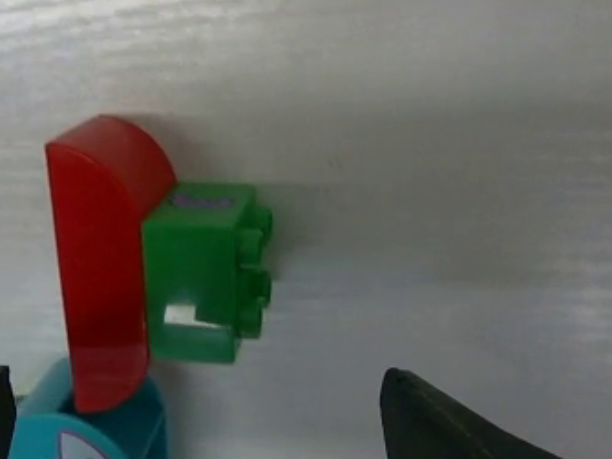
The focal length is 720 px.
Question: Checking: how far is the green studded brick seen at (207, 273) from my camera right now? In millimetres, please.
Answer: It's 145 millimetres away.

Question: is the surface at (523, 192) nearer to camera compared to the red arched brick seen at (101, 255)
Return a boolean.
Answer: false

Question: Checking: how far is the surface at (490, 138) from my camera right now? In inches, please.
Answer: Estimated at 6.4 inches.

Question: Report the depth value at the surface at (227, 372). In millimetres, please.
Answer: Close to 188 millimetres.

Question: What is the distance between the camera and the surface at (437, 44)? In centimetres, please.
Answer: It's about 15.8 centimetres away.

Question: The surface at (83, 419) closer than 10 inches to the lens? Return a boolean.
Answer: true

